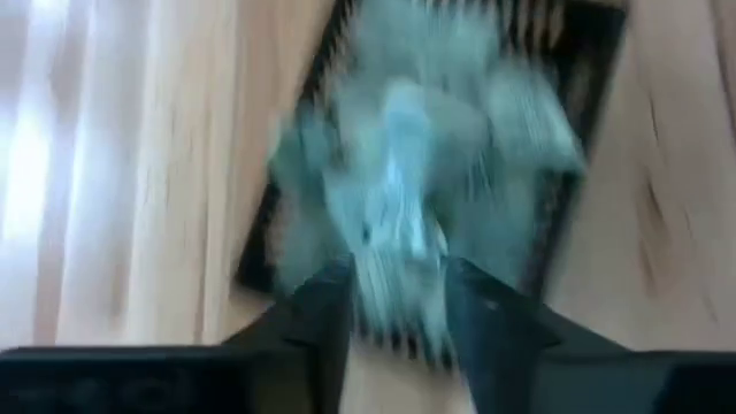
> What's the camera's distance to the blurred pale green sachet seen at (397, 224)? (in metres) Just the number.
0.134
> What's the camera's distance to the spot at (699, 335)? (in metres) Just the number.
0.166
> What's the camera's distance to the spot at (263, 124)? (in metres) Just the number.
0.212
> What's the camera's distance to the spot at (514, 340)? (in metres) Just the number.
0.066
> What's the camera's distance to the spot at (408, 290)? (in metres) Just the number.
0.137
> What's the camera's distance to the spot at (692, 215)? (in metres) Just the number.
0.175
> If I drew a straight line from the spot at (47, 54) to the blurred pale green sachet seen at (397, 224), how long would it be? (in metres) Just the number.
0.265
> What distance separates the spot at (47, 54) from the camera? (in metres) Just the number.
0.239
